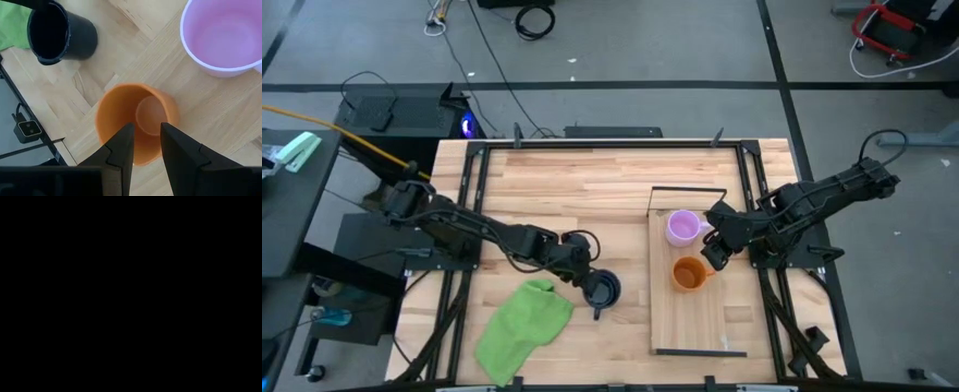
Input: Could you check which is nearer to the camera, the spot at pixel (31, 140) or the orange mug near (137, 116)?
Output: the orange mug near (137, 116)
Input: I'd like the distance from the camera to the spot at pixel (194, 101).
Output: roughly 24.5 centimeters
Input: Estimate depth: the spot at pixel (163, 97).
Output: roughly 18.2 centimeters
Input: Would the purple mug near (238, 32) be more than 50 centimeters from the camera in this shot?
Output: no
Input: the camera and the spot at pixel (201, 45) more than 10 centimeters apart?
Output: yes
